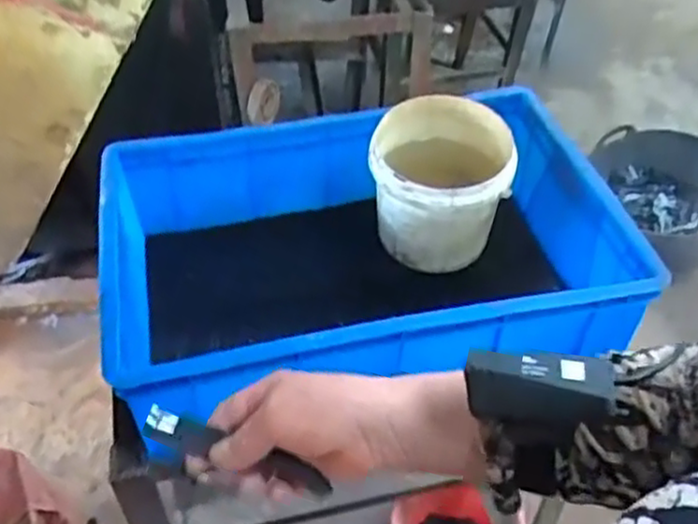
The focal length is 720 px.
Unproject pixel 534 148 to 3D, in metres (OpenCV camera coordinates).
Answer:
(0.232, -0.142, 0.897)

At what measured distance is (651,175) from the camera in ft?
6.141

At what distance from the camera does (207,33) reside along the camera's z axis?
132.0cm

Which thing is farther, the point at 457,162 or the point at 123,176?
the point at 457,162

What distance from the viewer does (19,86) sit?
1.178 meters

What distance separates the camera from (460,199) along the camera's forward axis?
76.7cm

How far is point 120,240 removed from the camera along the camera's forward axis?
74.1 centimetres

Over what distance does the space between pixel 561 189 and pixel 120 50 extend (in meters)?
0.739

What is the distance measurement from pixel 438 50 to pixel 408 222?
1.982m

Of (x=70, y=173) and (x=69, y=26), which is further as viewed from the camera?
(x=70, y=173)

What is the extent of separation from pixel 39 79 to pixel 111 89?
11.5 centimetres

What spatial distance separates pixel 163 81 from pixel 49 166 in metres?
0.262

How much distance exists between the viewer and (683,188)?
6.128 feet

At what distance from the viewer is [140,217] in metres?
0.884

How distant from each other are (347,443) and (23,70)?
0.997 meters

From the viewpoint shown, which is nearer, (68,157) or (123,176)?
(123,176)

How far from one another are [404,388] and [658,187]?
164.9 centimetres

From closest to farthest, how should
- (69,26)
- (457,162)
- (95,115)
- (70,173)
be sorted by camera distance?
(457,162) → (69,26) → (95,115) → (70,173)

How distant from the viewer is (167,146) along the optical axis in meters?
0.846

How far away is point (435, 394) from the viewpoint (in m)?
0.404

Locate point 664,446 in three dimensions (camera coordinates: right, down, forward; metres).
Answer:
(0.159, 0.093, 0.362)

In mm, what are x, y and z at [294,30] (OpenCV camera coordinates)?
(-108, -455, 1413)

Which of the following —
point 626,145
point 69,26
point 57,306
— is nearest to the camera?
point 69,26
